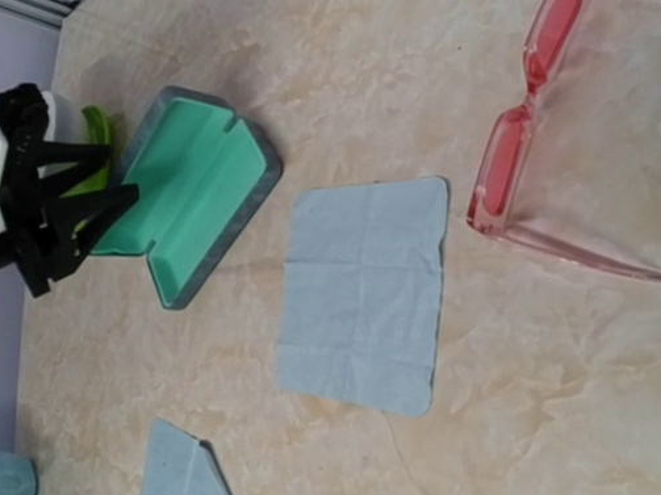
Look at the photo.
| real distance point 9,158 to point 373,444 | 11.1in |
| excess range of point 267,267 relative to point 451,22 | 3.4in |
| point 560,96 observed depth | 13.3in |
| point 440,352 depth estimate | 14.4in |
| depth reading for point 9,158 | 15.3in |
